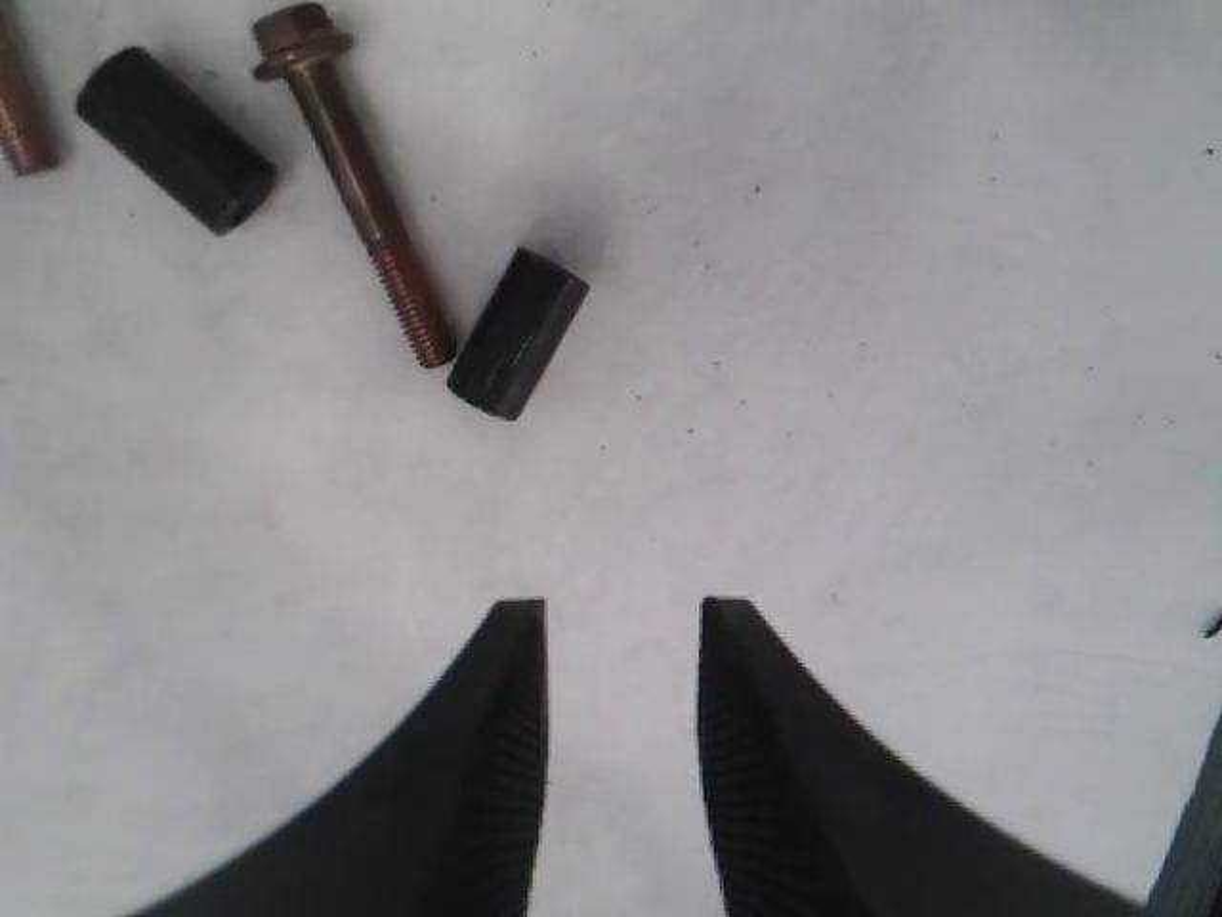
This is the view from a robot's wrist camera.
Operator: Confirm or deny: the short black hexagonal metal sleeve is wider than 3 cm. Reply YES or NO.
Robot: NO
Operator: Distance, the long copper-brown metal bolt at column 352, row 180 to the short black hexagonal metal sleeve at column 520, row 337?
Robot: 4.6 cm or so.
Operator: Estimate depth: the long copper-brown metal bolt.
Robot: 19.0 cm, roughly.
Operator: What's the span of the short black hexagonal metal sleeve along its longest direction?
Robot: Maybe 3.5 cm.
